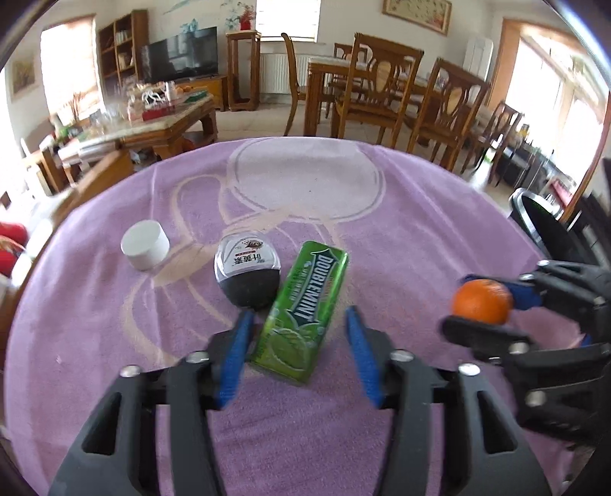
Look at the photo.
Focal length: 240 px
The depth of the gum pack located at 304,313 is 11.3 centimetres.
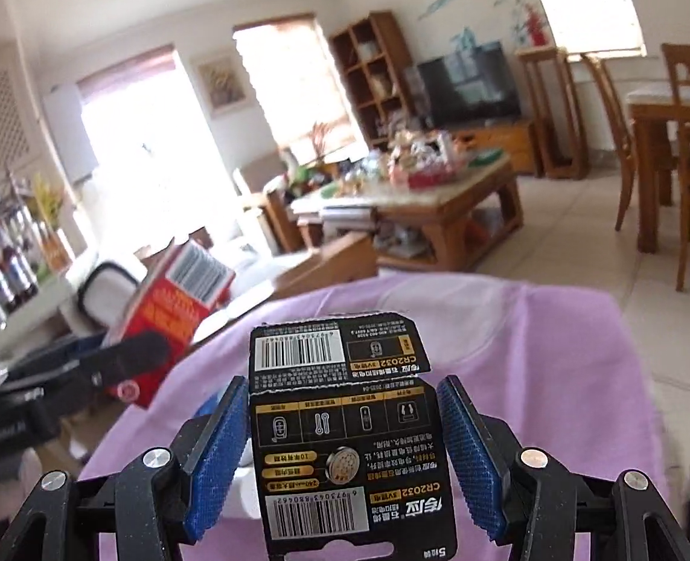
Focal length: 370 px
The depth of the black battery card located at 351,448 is 9.9 centimetres.
